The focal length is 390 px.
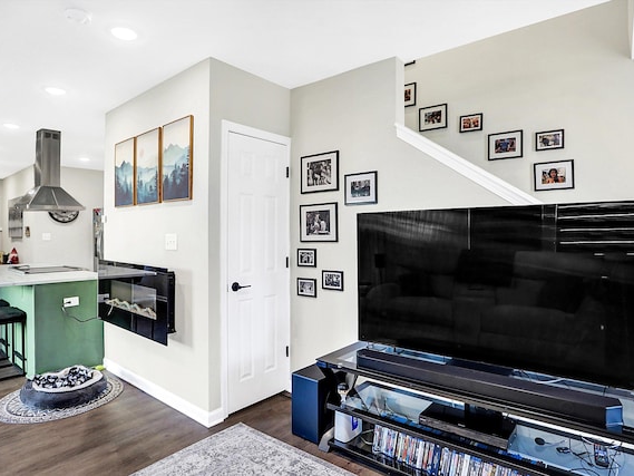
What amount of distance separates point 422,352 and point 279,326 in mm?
1455

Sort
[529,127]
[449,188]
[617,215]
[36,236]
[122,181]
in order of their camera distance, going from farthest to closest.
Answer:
[36,236], [122,181], [529,127], [449,188], [617,215]

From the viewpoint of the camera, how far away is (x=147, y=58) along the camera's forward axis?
9.13 ft

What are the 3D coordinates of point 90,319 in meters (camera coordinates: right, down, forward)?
(-2.22, 0.80, 3.81)

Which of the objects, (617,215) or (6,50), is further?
(6,50)

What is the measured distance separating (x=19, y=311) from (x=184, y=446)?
2244 mm

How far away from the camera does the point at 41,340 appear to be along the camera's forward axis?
3.46m

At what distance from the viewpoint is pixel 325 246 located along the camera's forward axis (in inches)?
123

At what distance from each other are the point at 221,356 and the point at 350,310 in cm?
101

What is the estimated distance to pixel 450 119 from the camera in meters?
3.54

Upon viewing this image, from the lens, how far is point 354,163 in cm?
297

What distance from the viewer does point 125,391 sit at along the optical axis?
3.32 meters

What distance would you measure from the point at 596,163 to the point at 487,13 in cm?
136

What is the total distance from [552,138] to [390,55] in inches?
54.6

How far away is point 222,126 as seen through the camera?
2845mm

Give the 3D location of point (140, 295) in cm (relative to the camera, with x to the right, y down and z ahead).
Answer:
(-143, 47, 316)

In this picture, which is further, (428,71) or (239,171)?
(428,71)

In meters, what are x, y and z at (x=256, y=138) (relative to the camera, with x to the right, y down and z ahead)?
(-0.48, -0.79, 3.09)

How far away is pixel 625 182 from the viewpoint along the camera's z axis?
2652mm

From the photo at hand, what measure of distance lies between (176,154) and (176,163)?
0.07 metres

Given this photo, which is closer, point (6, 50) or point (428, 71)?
point (6, 50)

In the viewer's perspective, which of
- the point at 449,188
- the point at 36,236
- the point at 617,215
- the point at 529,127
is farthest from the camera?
the point at 36,236

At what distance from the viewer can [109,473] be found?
7.18ft
